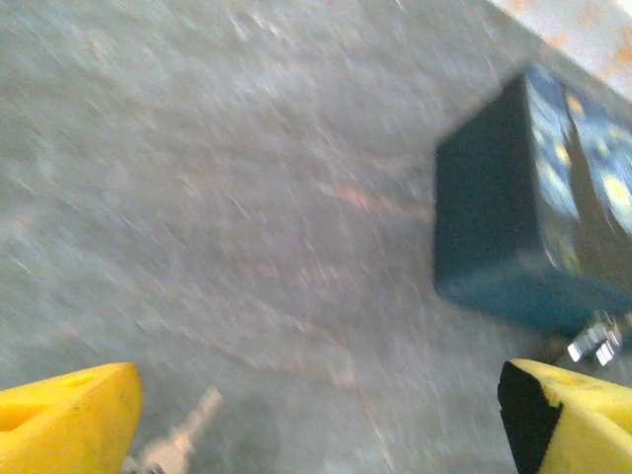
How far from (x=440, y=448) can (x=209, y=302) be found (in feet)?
0.44

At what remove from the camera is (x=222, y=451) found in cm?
15.4

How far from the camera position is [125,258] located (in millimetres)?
166

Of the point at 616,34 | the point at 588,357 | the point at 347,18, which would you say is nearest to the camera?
the point at 588,357

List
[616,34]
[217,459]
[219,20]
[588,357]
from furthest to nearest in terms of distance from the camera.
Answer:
1. [616,34]
2. [219,20]
3. [588,357]
4. [217,459]

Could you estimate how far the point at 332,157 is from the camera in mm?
233

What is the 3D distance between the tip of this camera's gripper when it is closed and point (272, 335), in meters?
0.09

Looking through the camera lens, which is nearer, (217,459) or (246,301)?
(217,459)

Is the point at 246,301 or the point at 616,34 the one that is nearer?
the point at 246,301

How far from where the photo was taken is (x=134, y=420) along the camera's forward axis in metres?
0.10

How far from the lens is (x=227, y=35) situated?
0.774 feet

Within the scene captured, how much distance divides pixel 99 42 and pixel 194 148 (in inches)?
2.92

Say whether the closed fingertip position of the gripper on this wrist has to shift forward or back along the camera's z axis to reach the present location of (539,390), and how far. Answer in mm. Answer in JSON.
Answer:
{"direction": "back", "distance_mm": 18}

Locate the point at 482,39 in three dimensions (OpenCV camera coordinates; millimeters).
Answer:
(161, -186, 361)

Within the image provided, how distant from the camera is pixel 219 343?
0.17 meters

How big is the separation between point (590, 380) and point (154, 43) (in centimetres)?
23.8

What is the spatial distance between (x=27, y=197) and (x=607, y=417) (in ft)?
0.65

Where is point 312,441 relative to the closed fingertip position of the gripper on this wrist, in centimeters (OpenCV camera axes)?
(-0.1, 5.4, 7.5)

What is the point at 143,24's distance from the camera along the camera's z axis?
21.4cm

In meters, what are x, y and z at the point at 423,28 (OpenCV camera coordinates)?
(0.095, -0.178, 0.328)

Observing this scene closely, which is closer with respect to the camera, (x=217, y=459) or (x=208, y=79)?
(x=217, y=459)

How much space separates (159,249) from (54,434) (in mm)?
111

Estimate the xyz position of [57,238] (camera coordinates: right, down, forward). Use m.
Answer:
(-0.104, 0.000, 0.158)

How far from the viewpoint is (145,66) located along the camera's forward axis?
0.20m

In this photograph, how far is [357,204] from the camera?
0.23 metres

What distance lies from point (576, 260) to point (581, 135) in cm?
8.3

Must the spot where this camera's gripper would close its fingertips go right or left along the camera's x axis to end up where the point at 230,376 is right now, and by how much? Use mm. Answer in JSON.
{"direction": "left", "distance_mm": 36}
